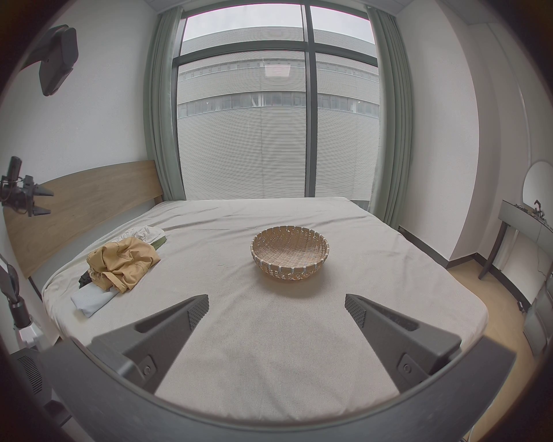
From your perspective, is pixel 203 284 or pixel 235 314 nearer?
pixel 235 314

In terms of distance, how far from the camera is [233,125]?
1.31m

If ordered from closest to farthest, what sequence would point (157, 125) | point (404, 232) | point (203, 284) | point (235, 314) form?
point (235, 314) → point (203, 284) → point (157, 125) → point (404, 232)

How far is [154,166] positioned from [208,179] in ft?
2.08

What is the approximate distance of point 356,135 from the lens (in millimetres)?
1252

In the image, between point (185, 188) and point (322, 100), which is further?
point (185, 188)

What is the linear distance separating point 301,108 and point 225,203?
3.963 feet

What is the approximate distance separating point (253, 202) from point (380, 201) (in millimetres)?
1304

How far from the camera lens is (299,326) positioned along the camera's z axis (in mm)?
311

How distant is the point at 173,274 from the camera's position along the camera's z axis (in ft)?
1.55

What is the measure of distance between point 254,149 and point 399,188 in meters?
1.60

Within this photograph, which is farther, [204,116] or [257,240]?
[204,116]

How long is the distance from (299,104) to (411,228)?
1.74m

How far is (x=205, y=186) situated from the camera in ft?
4.97

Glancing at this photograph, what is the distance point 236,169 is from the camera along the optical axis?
4.861ft

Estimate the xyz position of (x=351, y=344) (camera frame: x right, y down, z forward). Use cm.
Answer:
(16.8, 27.5, 24.9)

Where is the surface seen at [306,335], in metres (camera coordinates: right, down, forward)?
(0.072, 0.263, 0.289)

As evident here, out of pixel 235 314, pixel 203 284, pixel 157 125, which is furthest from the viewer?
pixel 157 125

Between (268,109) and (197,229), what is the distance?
130.3 cm

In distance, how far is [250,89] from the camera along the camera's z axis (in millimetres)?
1175

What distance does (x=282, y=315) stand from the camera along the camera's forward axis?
1.120ft

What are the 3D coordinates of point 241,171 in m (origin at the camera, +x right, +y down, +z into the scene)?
(-0.357, -0.515, 1.492)

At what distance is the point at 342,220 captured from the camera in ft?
2.94
